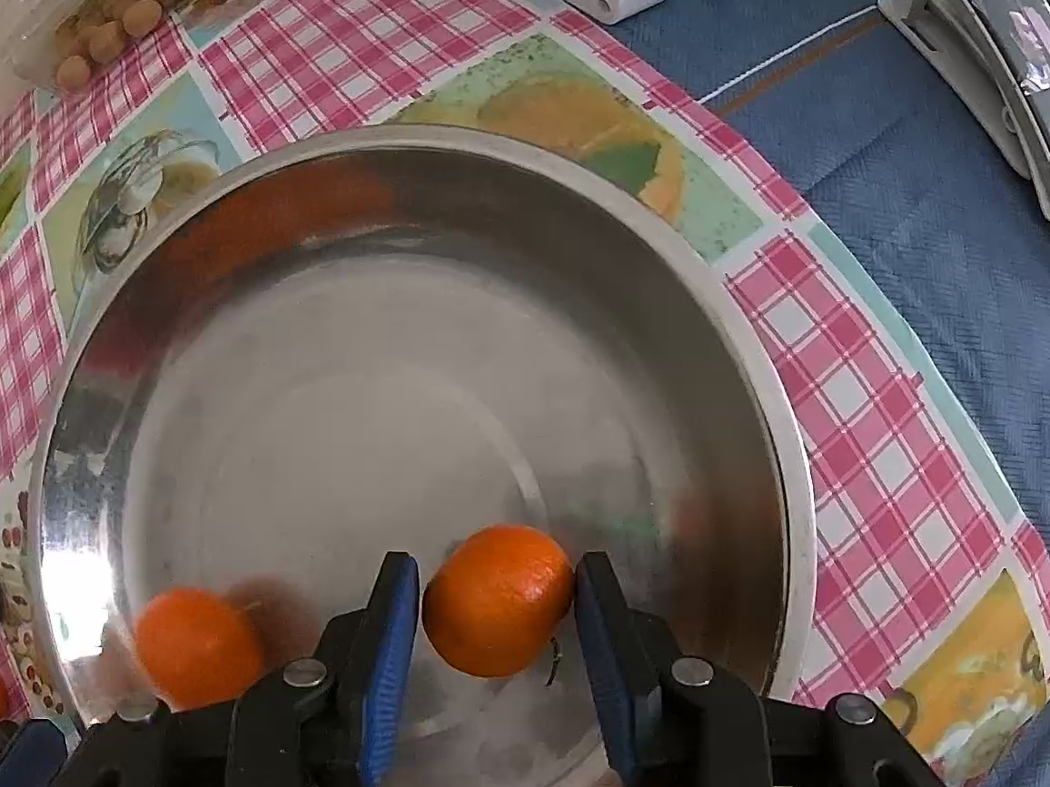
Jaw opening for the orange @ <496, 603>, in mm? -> 29 mm or so.
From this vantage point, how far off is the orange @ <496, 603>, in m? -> Around 0.113 m.
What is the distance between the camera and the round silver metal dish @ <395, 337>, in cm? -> Roughly 16.0 cm from the viewpoint.
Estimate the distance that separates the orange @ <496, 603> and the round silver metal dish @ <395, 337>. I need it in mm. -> It's about 84 mm.
